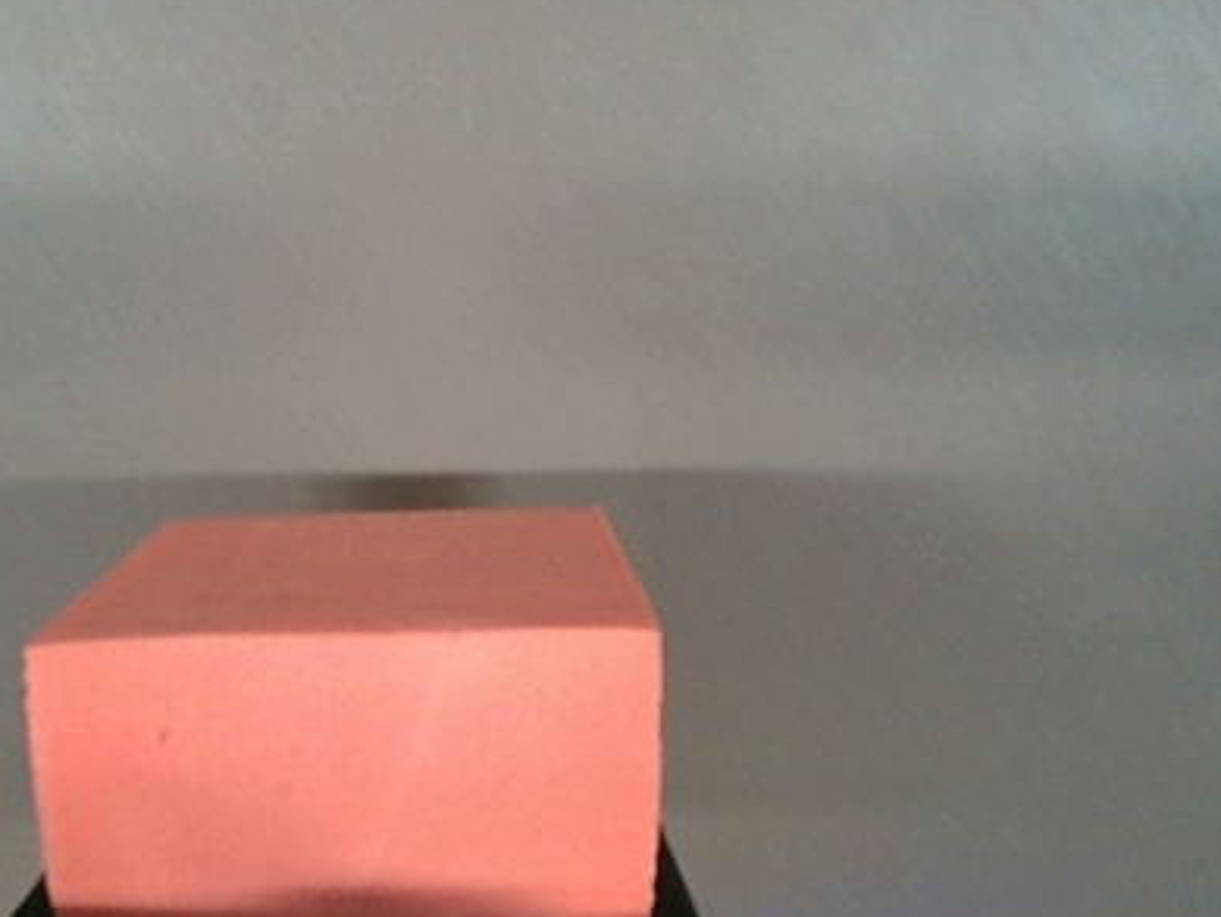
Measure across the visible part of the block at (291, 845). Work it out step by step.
Real span: about 6.0 cm
Edges: (46, 848), (654, 843)
Apparent span = sqrt((654 - 46)^2 + (848 - 843)^2) = 608 px
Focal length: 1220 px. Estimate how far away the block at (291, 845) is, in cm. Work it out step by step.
Distance = focal length * real span / apparent span = 1220 * 6.0 / 608 = 12.0 cm
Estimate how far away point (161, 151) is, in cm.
20.2
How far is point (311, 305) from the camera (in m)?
0.207
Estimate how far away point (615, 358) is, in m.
0.207
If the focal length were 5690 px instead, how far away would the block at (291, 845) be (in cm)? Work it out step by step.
Distance = focal length * real span / apparent span = 5690 * 6.0 / 608 = 56.2 cm
